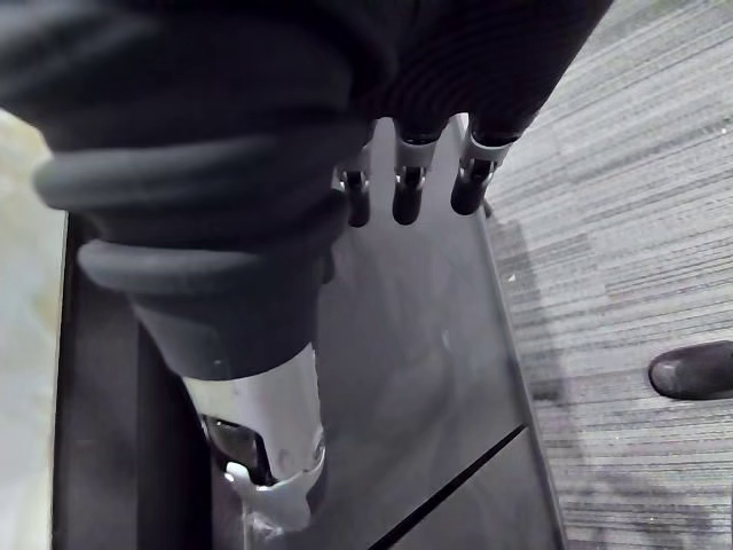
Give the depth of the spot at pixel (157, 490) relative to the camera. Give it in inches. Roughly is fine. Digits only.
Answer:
3
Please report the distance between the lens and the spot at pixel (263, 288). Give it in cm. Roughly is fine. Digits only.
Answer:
5
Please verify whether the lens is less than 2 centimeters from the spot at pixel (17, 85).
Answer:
no
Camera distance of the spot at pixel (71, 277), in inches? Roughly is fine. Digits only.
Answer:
3
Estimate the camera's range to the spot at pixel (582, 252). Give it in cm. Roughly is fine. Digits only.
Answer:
60
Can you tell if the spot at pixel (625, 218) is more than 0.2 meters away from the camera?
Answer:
yes
